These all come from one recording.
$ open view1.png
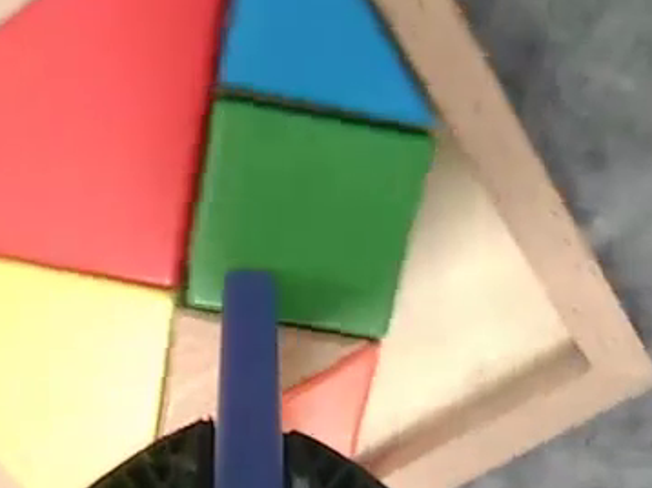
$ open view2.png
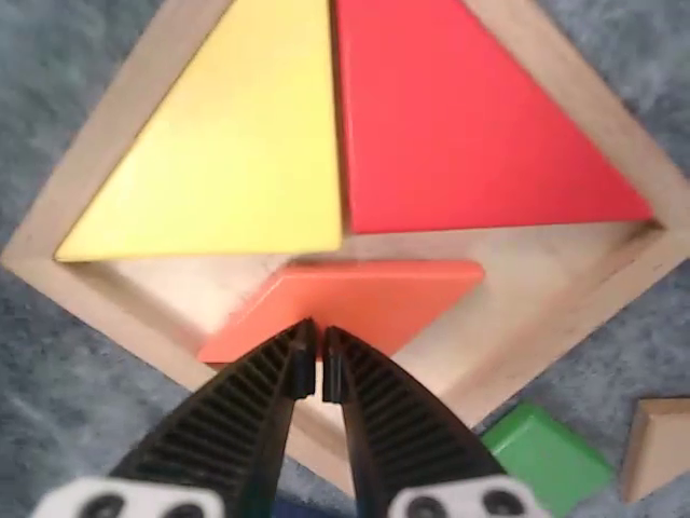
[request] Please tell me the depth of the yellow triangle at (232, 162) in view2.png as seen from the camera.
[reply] about 4.3 inches
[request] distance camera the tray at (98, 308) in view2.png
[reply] about 4.9 inches
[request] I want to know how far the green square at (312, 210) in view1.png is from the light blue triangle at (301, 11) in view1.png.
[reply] about 1.3 inches
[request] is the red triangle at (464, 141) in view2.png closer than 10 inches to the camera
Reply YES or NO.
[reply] YES
